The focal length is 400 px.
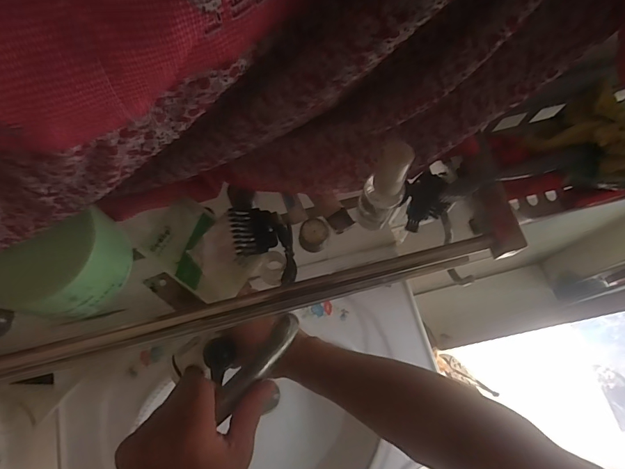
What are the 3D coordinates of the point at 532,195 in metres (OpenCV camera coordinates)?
(0.211, -0.037, 0.379)

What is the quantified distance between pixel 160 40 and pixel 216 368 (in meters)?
0.437

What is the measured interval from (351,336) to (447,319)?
0.818 meters

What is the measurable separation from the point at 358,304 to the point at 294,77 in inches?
20.94

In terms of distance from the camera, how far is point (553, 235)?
117.5 cm

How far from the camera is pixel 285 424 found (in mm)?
729

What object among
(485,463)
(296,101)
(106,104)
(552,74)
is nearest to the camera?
(106,104)

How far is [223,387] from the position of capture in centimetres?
31.7

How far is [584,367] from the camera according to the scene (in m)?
1.337

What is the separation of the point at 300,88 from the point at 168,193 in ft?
0.546

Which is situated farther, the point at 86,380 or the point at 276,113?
the point at 86,380

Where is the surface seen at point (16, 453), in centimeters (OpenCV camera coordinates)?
(-47.4, 35.0, 63.4)

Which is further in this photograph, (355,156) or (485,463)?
(485,463)

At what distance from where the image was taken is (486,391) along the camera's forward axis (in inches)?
52.18

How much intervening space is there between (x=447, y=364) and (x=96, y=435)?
42.11 inches

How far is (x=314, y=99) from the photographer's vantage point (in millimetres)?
210

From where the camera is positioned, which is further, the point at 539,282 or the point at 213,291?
the point at 539,282

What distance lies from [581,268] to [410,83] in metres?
1.237

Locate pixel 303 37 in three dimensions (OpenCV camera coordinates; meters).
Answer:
(-0.004, -0.100, 0.201)

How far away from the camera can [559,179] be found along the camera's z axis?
0.363 m

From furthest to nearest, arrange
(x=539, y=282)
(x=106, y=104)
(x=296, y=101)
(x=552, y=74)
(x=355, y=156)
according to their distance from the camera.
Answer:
1. (x=539, y=282)
2. (x=355, y=156)
3. (x=552, y=74)
4. (x=296, y=101)
5. (x=106, y=104)

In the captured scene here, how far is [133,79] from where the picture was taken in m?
0.143

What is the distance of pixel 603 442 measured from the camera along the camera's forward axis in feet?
4.355
